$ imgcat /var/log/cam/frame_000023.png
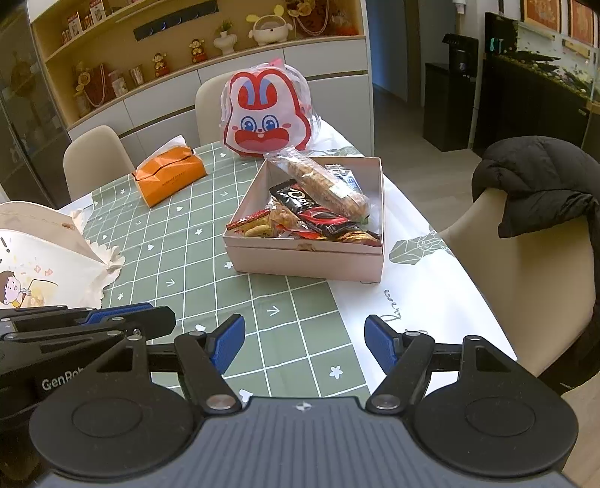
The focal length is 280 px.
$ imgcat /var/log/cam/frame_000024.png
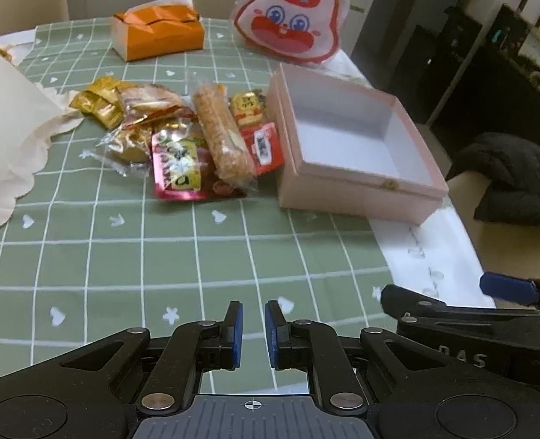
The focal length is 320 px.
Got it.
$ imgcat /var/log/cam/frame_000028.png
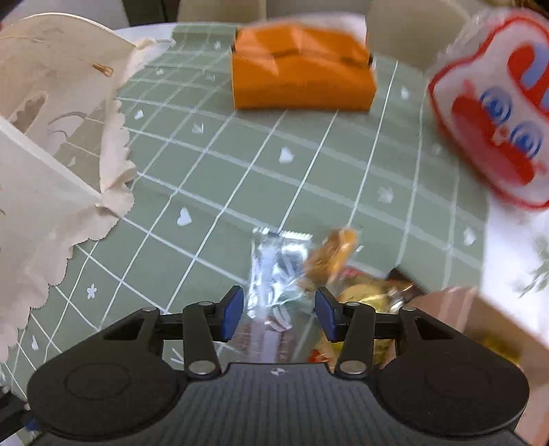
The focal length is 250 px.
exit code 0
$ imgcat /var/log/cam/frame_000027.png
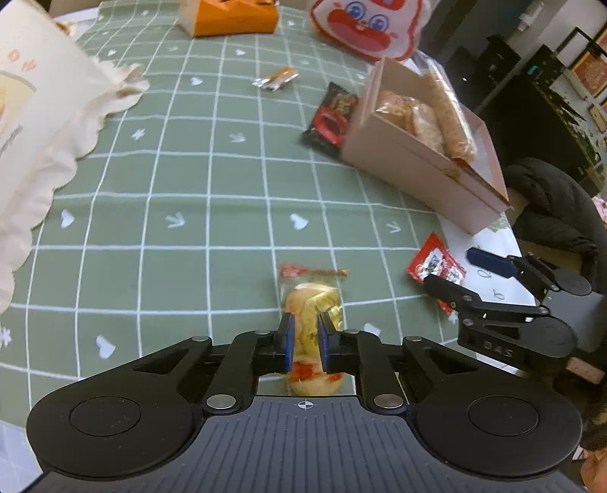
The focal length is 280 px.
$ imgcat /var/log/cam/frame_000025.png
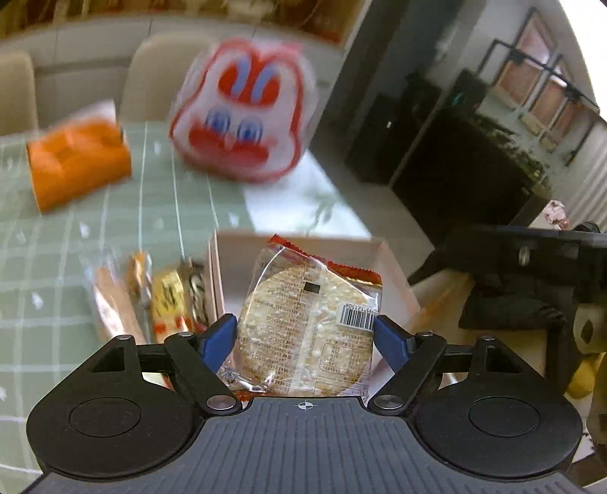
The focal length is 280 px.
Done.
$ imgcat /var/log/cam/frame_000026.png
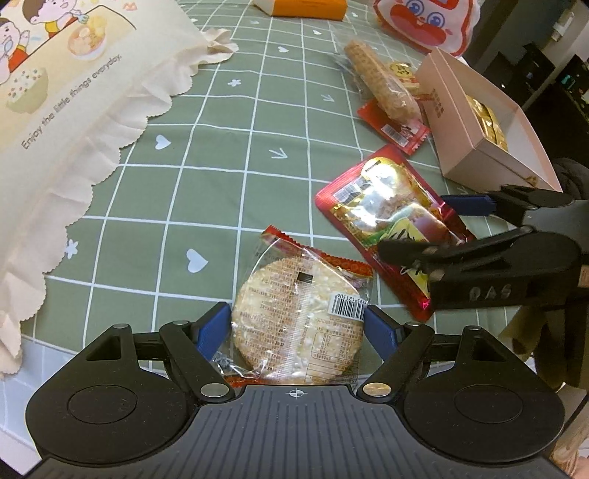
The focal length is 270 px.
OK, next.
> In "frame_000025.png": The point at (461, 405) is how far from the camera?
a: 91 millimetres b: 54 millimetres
b
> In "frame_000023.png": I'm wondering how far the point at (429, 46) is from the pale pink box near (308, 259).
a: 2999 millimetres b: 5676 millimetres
a
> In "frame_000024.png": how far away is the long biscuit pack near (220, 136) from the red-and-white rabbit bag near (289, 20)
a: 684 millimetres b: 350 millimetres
b
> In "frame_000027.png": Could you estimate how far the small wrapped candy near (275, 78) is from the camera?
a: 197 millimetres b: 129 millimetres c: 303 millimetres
c
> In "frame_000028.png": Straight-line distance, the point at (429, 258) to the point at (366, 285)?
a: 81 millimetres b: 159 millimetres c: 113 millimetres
a
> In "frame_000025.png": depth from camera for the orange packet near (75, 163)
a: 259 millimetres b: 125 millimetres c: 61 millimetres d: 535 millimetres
a
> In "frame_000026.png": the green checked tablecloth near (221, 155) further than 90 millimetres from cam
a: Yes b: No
a
